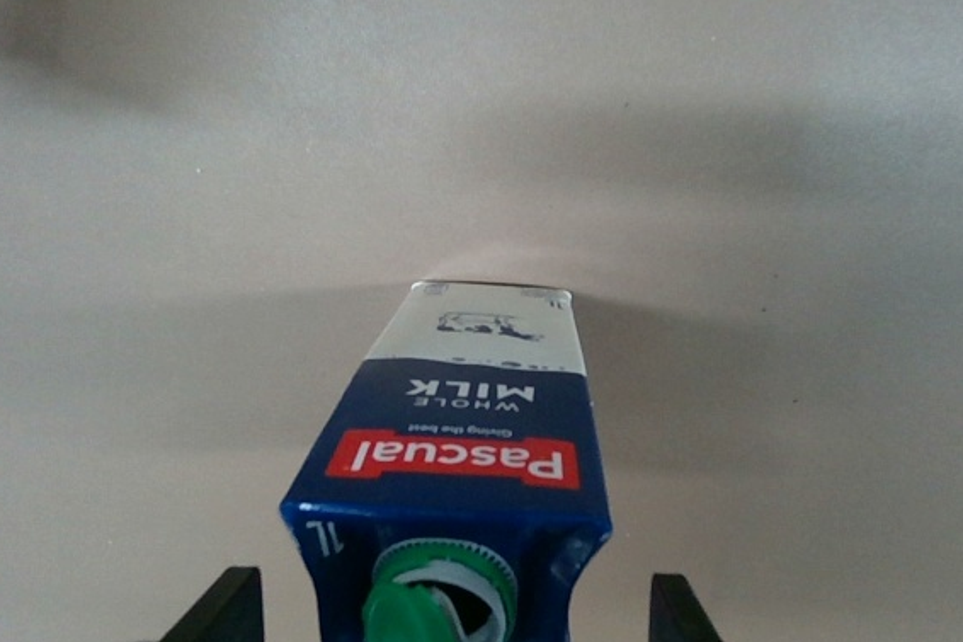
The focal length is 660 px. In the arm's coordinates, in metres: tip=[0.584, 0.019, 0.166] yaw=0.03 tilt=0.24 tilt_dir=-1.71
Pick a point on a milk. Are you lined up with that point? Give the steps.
Milk: pixel (468, 438)
Going straight down, the gripper lands at: (457, 609)
Offset right in the picture ≈ 0.003 m
Offset up in the picture ≈ 0.040 m
Picture right, in the arm's axes = (cos(yaw), sin(yaw)) = (cos(0.03), sin(0.03)) = (1.000, 0.030)
Picture up, in the arm's axes = (-sin(yaw), cos(yaw)) = (-0.030, 1.000)
Move = offset right * picture right + offset up * picture up = 0.003 * (1.000, 0.030) + 0.040 * (-0.030, 1.000) = (0.002, 0.040) m
Target = tip + move = (0.584, 0.019) + (0.002, 0.040) = (0.586, 0.059) m
Length of the move = sqrt(0.002^2 + 0.040^2) = 0.040 m
Lined up (within 0.02 m)? 0.040 >= 0.02, so no
